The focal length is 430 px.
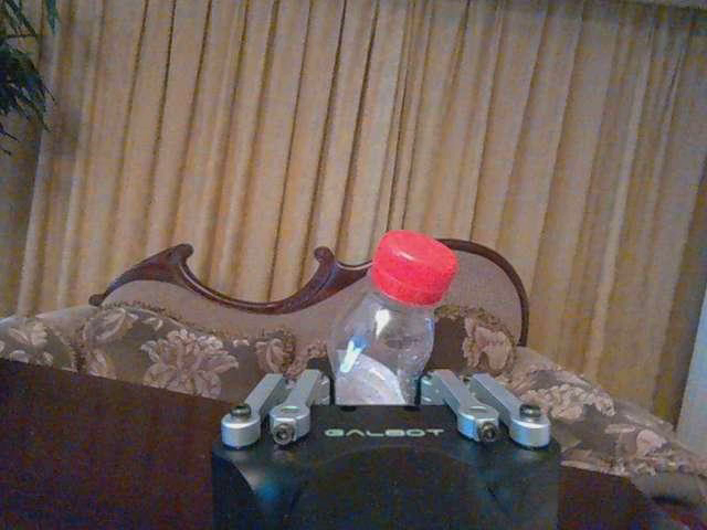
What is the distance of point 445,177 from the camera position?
218.1 cm

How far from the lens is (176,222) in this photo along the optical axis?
2270 mm

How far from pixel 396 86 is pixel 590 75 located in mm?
960

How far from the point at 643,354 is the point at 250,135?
2265 mm

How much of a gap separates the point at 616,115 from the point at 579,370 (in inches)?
50.19

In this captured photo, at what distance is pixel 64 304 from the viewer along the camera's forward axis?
7.464ft

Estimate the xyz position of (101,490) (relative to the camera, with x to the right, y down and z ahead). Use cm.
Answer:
(-18.8, 16.9, 32.4)

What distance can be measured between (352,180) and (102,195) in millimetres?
1338

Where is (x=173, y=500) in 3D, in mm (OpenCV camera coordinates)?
(-134, 177, 326)

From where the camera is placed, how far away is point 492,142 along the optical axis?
2.15m

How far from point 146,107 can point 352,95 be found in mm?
1077

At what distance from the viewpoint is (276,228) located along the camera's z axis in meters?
2.21

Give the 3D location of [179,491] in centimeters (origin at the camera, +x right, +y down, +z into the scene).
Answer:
(-13.4, 17.6, 33.7)

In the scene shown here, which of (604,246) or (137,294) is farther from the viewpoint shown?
(604,246)

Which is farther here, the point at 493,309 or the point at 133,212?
the point at 133,212

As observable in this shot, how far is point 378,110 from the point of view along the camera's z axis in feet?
6.94

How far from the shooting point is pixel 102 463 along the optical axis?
0.36m

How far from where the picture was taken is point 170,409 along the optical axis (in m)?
0.47

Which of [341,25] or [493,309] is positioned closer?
[493,309]

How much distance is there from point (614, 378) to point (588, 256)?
0.63m

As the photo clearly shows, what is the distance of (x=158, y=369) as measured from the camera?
1402 mm
